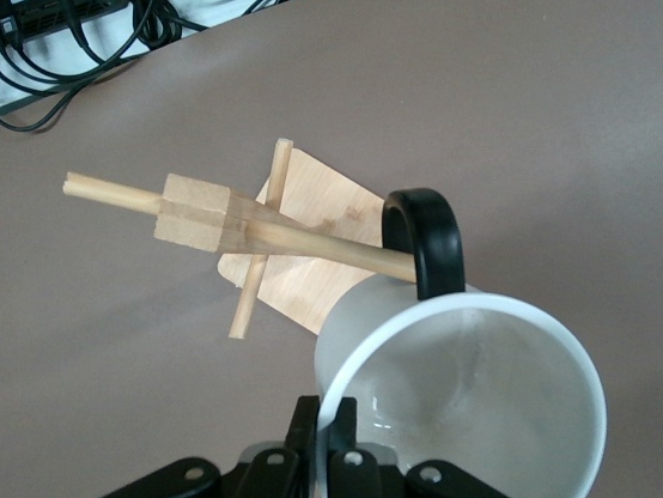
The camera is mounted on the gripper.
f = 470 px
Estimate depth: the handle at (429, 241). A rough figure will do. Approximately 14 cm
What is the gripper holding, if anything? The gripper is holding a white mug by its rim.
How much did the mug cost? The photo can't show that.
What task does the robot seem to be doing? It seems to be hanging a mug on a wooden rack or taking it off.
